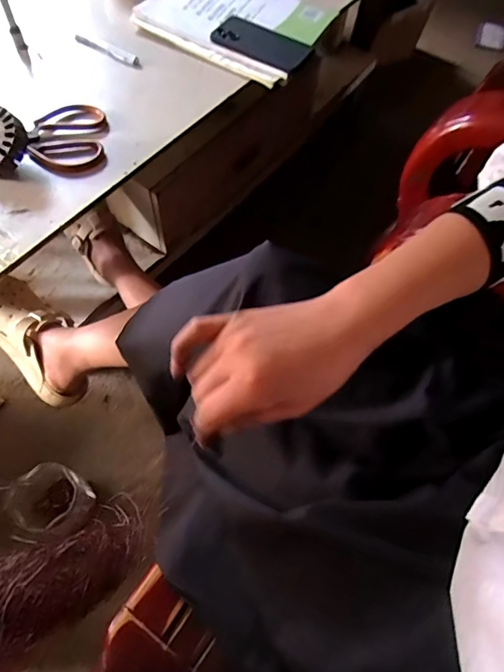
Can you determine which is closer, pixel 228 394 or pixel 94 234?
pixel 228 394

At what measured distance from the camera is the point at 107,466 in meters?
0.890

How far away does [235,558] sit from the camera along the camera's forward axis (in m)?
0.499

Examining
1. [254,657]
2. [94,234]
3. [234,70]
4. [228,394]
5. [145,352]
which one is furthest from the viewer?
[94,234]

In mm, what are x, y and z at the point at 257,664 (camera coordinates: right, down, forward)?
(5, 360, 500)

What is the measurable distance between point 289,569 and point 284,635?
7.2cm

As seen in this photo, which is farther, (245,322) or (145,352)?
(145,352)

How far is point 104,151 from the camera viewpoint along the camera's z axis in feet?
2.127

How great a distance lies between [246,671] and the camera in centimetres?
50.6

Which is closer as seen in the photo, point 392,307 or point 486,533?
point 392,307

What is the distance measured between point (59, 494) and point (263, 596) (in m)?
0.483

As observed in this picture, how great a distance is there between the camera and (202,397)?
316 millimetres

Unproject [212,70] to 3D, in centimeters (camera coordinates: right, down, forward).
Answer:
(-6.3, -42.1, 74.4)

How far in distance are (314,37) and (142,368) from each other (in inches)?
24.12

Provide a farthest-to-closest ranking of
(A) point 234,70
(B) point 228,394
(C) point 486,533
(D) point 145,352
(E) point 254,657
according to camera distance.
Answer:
(A) point 234,70 > (D) point 145,352 > (E) point 254,657 > (C) point 486,533 > (B) point 228,394

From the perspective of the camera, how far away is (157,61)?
0.740m

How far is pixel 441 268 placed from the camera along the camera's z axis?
0.317 m

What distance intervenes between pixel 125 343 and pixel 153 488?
0.357 metres

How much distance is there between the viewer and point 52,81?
74.1 centimetres

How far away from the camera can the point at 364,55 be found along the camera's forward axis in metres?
1.286

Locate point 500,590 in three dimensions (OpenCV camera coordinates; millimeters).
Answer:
(153, 158, 289)

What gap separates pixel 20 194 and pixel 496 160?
554 millimetres

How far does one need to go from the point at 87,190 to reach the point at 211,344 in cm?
39.5
